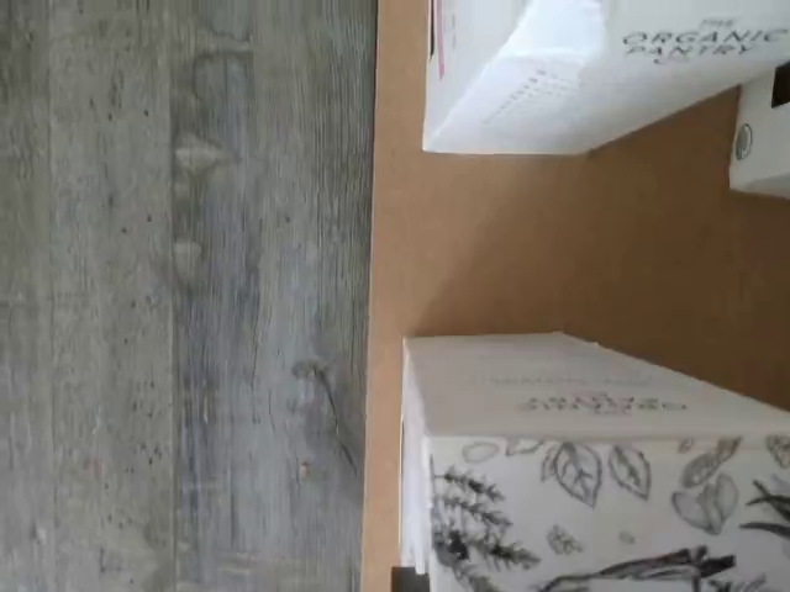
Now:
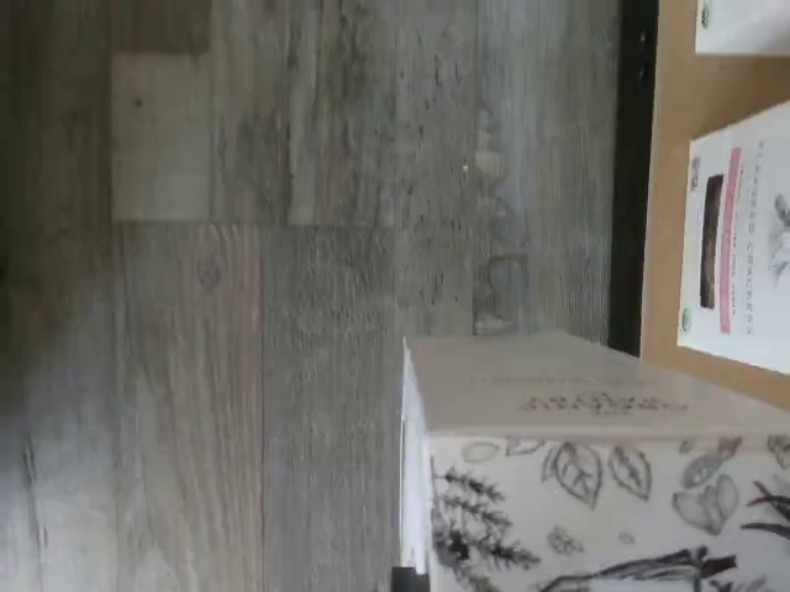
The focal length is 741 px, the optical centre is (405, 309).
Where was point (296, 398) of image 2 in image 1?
out of view
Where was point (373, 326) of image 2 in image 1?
[20, 150]
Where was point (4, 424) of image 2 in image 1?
out of view
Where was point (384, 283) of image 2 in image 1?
[35, 86]
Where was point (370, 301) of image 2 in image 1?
[15, 113]
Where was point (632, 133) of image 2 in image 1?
out of view
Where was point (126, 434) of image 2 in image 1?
out of view
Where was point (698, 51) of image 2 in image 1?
out of view
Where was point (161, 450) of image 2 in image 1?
out of view
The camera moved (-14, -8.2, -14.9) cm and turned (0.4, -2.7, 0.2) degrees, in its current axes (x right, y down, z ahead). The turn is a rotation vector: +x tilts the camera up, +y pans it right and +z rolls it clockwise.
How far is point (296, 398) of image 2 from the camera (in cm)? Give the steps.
Match in image 1: out of view, so can't triangulate
Estimated depth: about 50.5 cm
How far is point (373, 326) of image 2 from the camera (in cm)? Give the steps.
Match in image 1: (20, 150)
Lens distortion: small
Without the rotation = (20, 150) rotated by (-0.4, 2.7, -0.2) degrees = (63, 160)
Shift in x = 63 - 373 = -310 px
Pixels from centre = 63 - 405 = -342 px
Depth = (focal length * move right - pixels from centre * move ahead) / shift = (741 * (-14) - (-342) * (-14.9)) / (-310) = (-10374 - 5095.8) / (-310) = -15469.8 / (-310) = 49.9 cm
